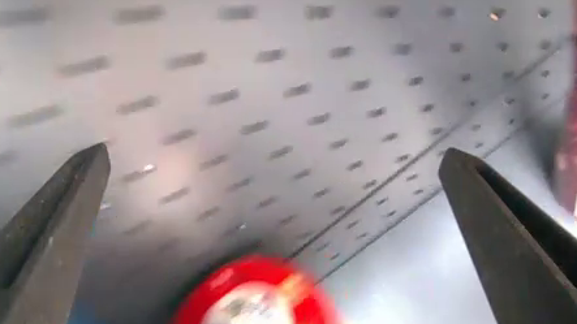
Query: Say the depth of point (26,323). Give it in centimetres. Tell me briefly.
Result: Depth: 7.0 cm.
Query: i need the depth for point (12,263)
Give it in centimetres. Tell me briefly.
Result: 7.6 cm, roughly.
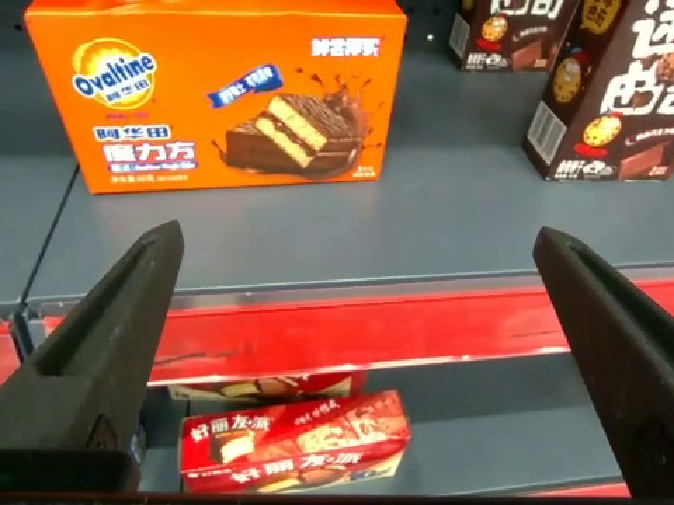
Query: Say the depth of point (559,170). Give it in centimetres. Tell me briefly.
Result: Depth: 30.6 cm.
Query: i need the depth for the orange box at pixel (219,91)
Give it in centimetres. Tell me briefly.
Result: 23.4 cm, roughly.
